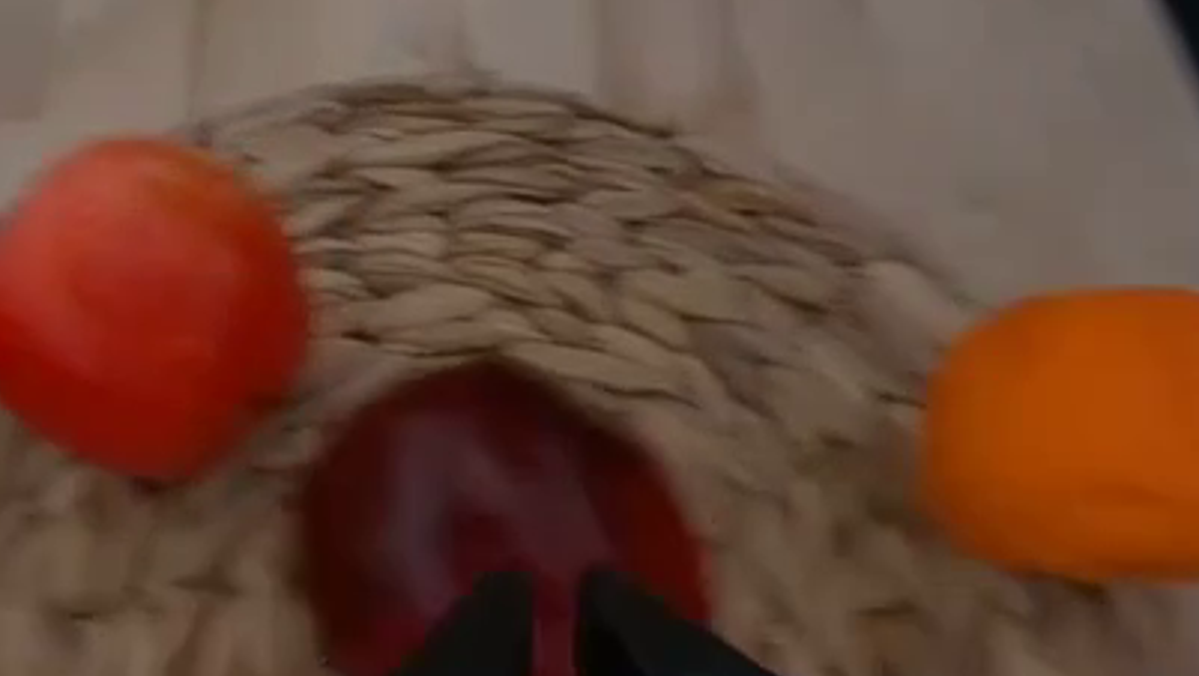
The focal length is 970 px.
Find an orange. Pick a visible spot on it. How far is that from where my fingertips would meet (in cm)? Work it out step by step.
Where the fingertips would meet: at (568, 618), depth ≈ 11.0 cm
Orange: at (1125, 405), depth ≈ 18.5 cm
Ahead = object depth − fingertip depth = 18.5 − 11.0 = 7.5 cm
Right of the fingertips ≈ 11.4 cm
Down from the fingertips ≈ -2.8 cm
Distance = √(ahead² + right² + down²) = √(7.5² + 11.4² + (-2.8)²) = 13.9 cm
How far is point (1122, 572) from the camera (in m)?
0.197
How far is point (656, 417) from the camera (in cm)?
25.7
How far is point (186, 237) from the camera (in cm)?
19.5
